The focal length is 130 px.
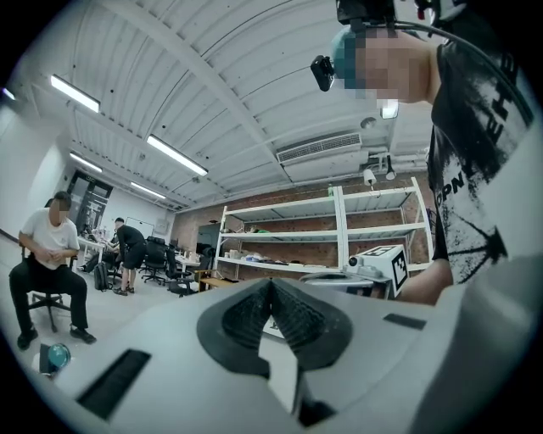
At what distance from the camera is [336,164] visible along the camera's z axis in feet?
6.09

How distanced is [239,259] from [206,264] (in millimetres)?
592

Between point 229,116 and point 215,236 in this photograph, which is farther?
point 215,236

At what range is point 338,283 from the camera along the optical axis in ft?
0.48

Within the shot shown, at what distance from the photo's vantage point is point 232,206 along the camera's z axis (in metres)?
3.39

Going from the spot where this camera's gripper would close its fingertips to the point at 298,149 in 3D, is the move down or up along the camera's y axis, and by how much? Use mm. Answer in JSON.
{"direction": "up", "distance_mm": 1072}

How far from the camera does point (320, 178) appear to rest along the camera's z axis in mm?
2264

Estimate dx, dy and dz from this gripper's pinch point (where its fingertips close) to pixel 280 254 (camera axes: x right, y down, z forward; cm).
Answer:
(18.3, 65.3, 217.7)

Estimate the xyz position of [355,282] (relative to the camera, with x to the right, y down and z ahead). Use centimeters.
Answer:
(11.7, 9.0, 14.4)

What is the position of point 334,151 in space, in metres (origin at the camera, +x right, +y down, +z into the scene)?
(0.995, -1.005, 1.723)

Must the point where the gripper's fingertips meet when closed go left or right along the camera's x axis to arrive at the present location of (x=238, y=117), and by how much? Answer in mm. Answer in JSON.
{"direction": "left", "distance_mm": 404}

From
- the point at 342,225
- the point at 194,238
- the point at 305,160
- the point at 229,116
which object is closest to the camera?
the point at 342,225

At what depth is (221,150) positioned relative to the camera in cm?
218.5

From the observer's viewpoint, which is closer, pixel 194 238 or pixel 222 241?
pixel 222 241

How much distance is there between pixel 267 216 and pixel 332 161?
1477 mm

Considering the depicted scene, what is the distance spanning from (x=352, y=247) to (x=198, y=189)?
4.29 meters

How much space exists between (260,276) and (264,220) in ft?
3.71

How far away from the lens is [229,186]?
3.50 metres

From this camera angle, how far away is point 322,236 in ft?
5.33

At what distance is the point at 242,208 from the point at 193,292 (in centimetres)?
213.4

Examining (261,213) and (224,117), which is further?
(261,213)

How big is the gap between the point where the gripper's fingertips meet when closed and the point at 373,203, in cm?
196.6

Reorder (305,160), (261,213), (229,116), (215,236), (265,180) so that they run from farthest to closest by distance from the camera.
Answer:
(265,180)
(215,236)
(261,213)
(305,160)
(229,116)

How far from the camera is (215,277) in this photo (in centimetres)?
197.4

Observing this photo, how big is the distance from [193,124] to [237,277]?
9.767 ft

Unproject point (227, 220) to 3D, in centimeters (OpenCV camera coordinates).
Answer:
(-107.5, 11.3, 316.7)

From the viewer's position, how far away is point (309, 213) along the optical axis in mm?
2081
